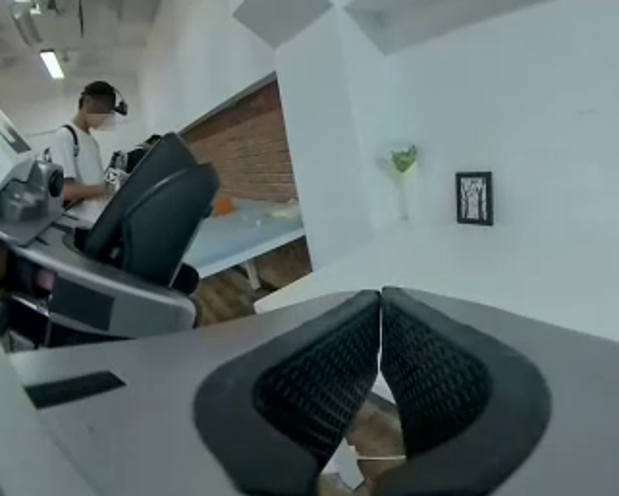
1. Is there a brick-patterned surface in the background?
Yes, there is.
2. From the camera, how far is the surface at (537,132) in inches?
20.6
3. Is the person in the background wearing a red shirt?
No, the person's shirt is white.
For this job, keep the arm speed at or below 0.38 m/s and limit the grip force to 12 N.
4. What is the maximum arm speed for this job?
The maximum arm speed is 0.38 m/s.
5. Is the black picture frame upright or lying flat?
Upright
